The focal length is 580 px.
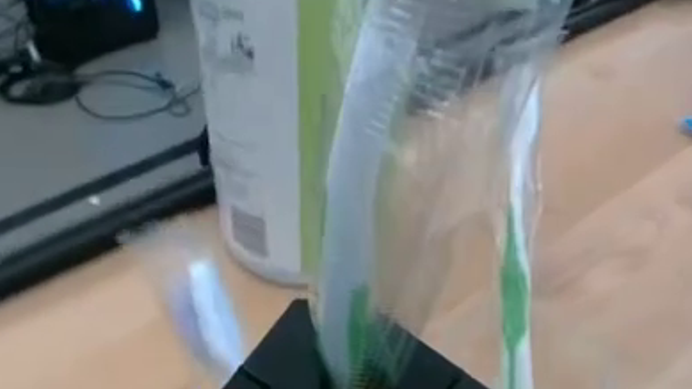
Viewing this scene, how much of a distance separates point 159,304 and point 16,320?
8.4cm

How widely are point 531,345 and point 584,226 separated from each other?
10.9 cm

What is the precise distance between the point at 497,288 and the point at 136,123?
6.017 ft

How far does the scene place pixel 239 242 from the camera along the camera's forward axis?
336 millimetres

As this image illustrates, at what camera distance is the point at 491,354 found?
31.7cm

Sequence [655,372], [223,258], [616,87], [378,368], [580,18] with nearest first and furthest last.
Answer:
[378,368], [655,372], [223,258], [616,87], [580,18]

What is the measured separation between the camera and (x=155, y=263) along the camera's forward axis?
35.3cm

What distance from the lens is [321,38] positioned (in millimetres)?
238

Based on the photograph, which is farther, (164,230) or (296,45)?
(164,230)

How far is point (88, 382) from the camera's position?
288 mm

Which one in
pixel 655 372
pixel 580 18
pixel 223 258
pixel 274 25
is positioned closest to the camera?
pixel 274 25

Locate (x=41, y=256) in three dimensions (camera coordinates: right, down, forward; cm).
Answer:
(-18.5, 3.8, 33.0)

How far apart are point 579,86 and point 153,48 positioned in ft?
7.096

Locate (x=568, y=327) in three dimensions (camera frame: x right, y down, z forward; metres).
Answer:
(0.122, 0.074, 0.332)

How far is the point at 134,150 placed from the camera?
1.844m

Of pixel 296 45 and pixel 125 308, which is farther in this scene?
pixel 125 308

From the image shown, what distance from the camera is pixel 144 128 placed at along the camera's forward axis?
193.4 cm

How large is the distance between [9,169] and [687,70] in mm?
1832

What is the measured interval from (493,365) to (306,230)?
12.2 centimetres

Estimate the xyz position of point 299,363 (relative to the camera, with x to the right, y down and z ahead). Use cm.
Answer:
(-0.6, 2.3, 7.7)

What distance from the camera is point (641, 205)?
411 mm

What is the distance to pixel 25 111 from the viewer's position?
2005 millimetres

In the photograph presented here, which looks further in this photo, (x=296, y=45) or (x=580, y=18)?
(x=580, y=18)
